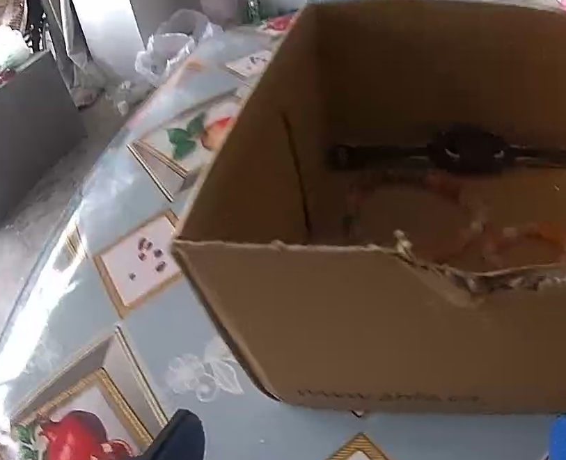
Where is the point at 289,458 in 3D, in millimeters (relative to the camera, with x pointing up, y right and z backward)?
(-100, 0, -170)

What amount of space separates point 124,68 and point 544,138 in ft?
6.111

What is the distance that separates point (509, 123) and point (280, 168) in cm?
22.0

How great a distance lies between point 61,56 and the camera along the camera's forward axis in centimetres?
166.2

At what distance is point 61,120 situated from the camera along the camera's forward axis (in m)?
1.454

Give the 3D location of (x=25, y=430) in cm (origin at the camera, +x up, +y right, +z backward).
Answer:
(-10.9, -16.5, -20.7)

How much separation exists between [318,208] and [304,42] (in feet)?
0.377

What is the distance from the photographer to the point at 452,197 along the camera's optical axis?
0.974 ft

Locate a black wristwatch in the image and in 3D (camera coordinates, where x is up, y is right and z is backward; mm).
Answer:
(469, 154), at (63, 142, -308)

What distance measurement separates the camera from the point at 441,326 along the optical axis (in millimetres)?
112

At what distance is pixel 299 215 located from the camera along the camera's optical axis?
251 millimetres

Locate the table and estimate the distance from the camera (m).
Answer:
[93, 264], 0.288 m

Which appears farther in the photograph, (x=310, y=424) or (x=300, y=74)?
(x=300, y=74)

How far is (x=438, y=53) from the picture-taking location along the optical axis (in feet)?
0.955

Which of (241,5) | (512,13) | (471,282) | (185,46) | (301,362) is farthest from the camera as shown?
(241,5)

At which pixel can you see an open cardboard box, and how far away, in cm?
[546, 347], 11.0 cm

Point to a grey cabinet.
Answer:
(10, 138)

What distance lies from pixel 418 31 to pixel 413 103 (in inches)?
2.51

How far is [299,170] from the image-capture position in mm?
256

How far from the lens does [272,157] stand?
0.200 metres

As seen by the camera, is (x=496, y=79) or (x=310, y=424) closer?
(x=310, y=424)
